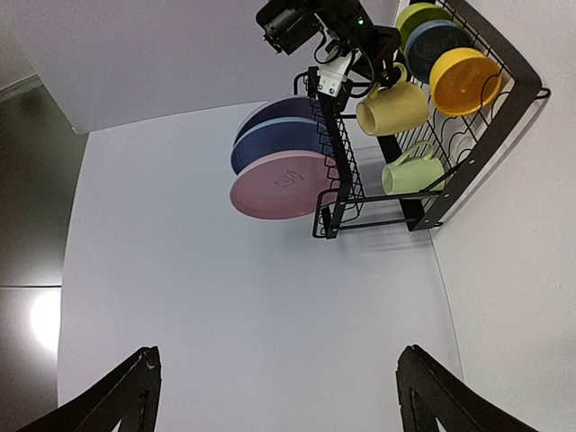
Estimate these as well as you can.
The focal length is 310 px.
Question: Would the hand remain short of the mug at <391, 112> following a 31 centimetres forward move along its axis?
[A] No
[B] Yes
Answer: [B]

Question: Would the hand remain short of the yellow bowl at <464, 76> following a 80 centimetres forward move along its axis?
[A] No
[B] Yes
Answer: [A]

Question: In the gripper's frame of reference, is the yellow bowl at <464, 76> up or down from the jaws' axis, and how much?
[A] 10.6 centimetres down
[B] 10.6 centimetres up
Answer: [B]

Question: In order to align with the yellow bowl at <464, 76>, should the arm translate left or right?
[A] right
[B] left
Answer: [A]

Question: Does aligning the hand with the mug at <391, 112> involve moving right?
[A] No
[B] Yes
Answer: [B]

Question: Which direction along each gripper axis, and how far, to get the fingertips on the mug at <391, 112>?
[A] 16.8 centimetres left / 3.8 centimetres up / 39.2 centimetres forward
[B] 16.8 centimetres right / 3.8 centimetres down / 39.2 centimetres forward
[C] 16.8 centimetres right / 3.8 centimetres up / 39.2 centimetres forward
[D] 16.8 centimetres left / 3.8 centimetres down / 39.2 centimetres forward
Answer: [C]

